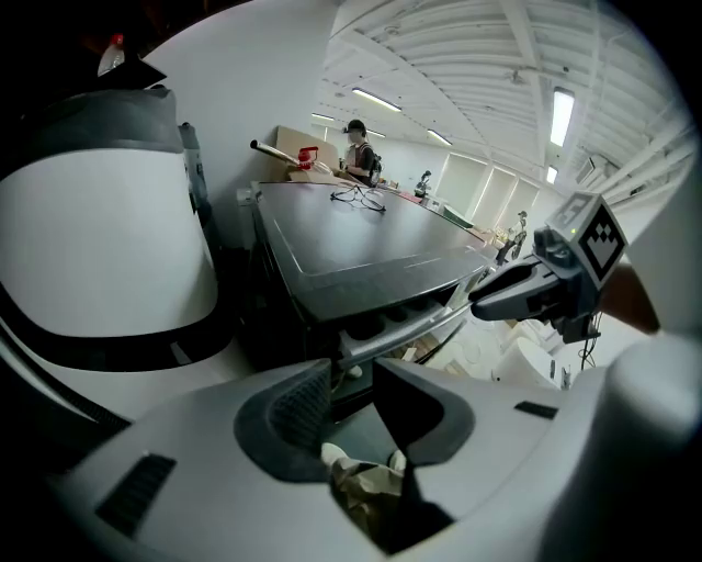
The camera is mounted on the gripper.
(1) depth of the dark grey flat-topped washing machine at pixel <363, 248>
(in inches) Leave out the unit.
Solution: 8.5
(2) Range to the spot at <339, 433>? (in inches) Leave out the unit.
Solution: 24.1
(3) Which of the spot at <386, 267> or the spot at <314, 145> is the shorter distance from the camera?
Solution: spot at <386, 267>
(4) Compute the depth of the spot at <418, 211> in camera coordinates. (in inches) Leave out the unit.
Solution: 20.1
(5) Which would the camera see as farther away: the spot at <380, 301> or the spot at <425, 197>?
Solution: spot at <425, 197>
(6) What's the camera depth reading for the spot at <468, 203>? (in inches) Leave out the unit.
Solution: 189.5
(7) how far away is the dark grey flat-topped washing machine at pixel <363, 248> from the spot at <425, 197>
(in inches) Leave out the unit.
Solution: 252.7
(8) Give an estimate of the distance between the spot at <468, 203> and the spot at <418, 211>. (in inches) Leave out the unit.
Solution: 248.4
